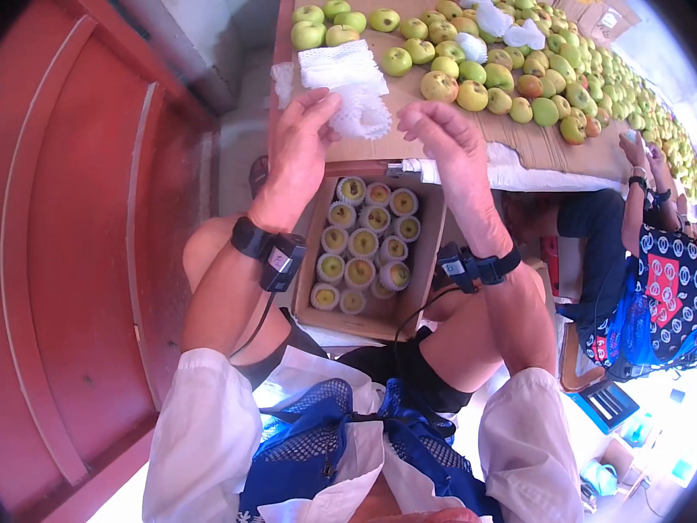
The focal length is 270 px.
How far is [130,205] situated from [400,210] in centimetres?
67.2

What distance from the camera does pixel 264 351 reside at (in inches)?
15.69

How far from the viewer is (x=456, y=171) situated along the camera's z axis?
0.230m

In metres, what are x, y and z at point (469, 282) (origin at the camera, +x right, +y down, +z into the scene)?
(0.161, 0.026, 0.331)

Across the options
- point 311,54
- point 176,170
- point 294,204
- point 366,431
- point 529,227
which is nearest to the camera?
point 366,431

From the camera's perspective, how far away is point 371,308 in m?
0.773

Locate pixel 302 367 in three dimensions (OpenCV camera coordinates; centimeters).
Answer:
(-8.2, 19.0, 44.7)

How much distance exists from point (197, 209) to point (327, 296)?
0.493m

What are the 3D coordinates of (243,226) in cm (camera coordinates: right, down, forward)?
(-11.7, -3.9, 28.2)

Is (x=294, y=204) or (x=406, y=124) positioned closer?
(x=406, y=124)

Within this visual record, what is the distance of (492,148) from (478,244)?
27.0 cm

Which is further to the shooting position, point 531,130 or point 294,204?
point 531,130

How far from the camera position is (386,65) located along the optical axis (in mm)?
377

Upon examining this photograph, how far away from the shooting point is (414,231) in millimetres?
721

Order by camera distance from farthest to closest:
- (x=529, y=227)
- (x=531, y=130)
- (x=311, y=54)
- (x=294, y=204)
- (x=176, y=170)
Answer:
(x=529, y=227)
(x=176, y=170)
(x=531, y=130)
(x=311, y=54)
(x=294, y=204)

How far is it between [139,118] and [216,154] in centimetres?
37.9

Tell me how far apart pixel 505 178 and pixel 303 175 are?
360 millimetres

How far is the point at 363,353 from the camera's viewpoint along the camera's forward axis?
1.800 ft

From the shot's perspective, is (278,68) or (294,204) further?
(278,68)

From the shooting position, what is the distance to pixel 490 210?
249 millimetres

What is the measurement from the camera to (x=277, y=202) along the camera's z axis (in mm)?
278

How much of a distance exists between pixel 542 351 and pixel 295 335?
428 millimetres

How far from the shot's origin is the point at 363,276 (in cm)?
71.1
